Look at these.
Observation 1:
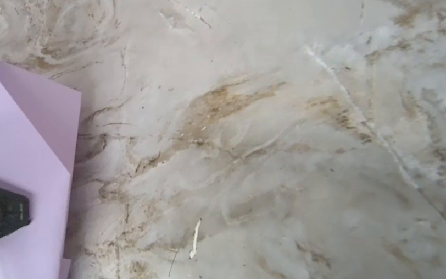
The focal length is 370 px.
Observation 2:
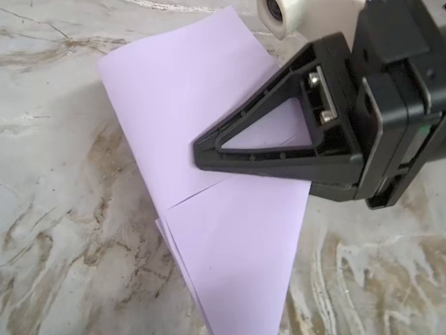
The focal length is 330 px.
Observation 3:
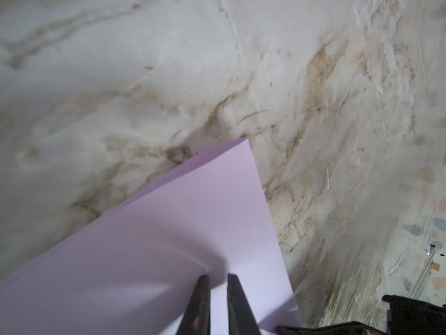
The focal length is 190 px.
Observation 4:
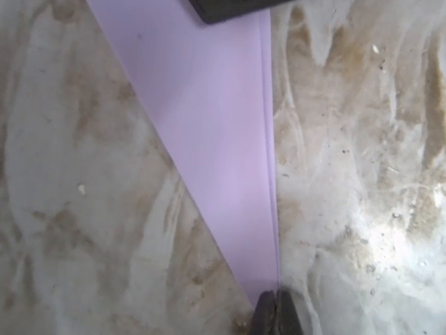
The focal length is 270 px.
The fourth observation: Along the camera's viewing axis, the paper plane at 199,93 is 0.10 metres out.
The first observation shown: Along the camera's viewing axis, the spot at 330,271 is 0.18 metres out.
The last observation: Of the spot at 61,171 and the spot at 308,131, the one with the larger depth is the spot at 61,171.
